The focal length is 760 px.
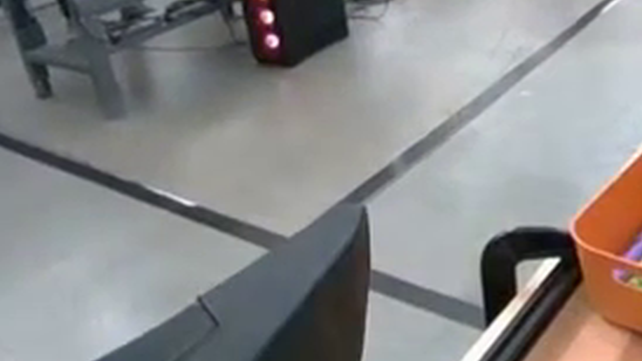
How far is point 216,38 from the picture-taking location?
14.538 ft

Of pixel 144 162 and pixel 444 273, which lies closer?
pixel 444 273

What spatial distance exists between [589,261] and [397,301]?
1.519 meters

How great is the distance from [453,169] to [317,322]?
8.593 feet

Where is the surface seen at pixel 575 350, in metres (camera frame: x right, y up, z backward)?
(0.202, -0.136, -0.591)

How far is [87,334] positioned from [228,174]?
0.879 m

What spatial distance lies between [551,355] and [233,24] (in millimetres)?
4140

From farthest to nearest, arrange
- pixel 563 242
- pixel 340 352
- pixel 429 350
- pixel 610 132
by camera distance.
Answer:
pixel 610 132
pixel 429 350
pixel 563 242
pixel 340 352

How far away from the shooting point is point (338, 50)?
155.83 inches

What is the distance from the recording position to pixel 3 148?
359.9cm

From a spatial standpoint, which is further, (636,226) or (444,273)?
(444,273)

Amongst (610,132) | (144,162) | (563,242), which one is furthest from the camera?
(144,162)

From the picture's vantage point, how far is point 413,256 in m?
2.253

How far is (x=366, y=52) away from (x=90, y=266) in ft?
5.966

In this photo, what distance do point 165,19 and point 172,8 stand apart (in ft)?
0.578

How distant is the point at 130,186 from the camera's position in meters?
3.048

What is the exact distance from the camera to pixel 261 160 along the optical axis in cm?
302.6

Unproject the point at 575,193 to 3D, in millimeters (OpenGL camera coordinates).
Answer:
(817, -46, -2359)

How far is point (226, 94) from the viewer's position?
12.190ft

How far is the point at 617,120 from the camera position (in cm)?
271.3

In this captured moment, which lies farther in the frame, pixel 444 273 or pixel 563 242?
pixel 444 273

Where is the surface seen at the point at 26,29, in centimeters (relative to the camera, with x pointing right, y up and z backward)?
(-141.9, 75.4, -401.5)

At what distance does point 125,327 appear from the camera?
7.441 feet
